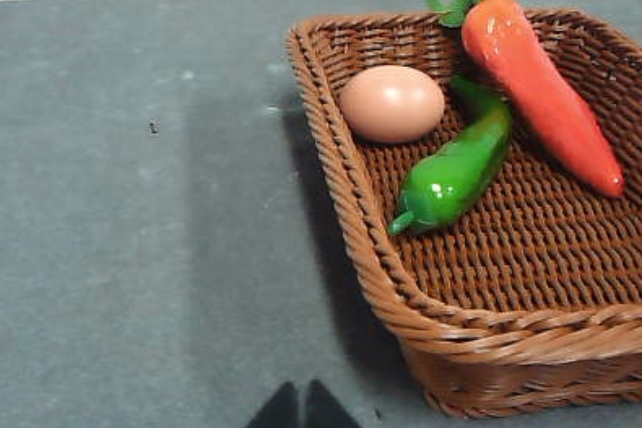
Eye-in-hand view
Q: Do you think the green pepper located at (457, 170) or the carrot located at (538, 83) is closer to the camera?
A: Checking the green pepper located at (457, 170) against the carrot located at (538, 83), the one with less depth is the green pepper.
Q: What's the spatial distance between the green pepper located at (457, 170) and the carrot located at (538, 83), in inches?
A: As the crow flies, the green pepper located at (457, 170) to the carrot located at (538, 83) is 3.8 in.
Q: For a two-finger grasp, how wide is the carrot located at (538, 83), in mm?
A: The physical width of the carrot located at (538, 83) comes out to 29 mm.
